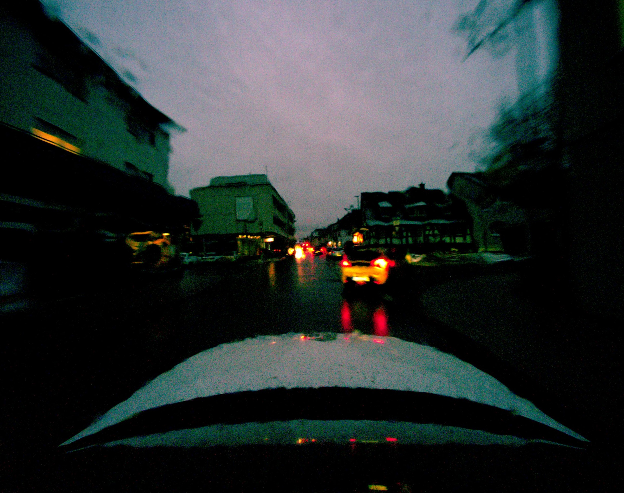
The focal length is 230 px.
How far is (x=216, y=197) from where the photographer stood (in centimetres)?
3654

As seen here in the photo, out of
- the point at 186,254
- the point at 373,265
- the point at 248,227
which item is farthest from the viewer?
the point at 248,227

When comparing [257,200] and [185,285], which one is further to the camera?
[257,200]

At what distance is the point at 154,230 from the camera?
11756mm

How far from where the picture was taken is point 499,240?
2536 centimetres

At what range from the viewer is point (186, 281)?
38.5 ft

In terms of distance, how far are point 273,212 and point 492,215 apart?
2840 cm

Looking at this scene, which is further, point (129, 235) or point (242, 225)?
point (242, 225)

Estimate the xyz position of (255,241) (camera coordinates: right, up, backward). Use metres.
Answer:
(-9.53, 0.49, -36.29)

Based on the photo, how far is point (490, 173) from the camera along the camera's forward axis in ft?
17.3

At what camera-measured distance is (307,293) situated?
7678mm

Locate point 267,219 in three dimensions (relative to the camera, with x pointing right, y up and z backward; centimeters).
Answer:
(-761, 393, -3628)

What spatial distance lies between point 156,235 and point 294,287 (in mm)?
8142

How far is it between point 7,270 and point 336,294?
693 centimetres

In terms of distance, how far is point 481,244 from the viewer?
26.1m

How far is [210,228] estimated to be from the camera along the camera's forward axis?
36418 mm

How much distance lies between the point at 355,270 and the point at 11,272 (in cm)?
737

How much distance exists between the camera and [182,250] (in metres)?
13.7

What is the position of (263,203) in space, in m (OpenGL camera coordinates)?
(-8.16, 6.41, -36.30)

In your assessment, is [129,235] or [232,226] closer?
[129,235]

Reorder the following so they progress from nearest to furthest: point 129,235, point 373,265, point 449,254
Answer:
1. point 373,265
2. point 129,235
3. point 449,254

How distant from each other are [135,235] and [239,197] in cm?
2685

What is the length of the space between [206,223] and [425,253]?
31.0 meters
